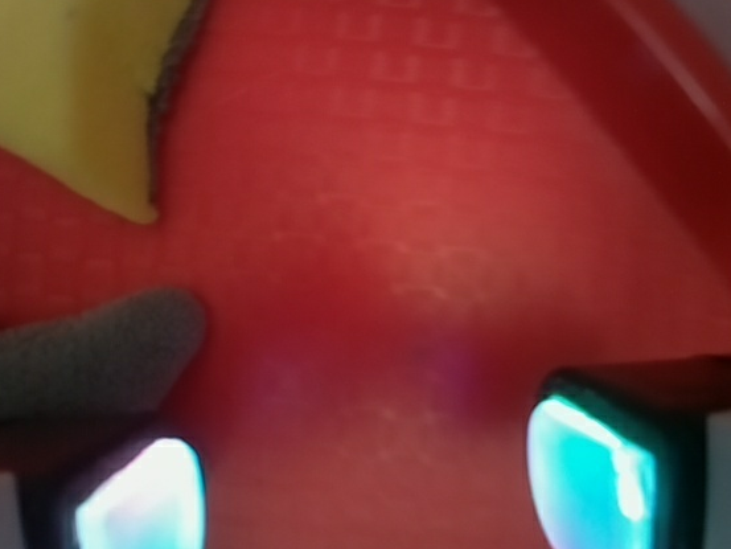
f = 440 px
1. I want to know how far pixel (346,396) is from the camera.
9.3 cm
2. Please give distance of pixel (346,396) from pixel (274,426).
1.7 cm
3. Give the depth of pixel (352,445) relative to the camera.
9.3 cm
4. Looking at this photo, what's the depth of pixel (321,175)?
9.3 cm
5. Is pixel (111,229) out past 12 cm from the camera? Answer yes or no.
no
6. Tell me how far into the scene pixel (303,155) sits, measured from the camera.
9.3 cm
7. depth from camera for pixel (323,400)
9.3 cm
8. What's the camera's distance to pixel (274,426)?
9.4 cm
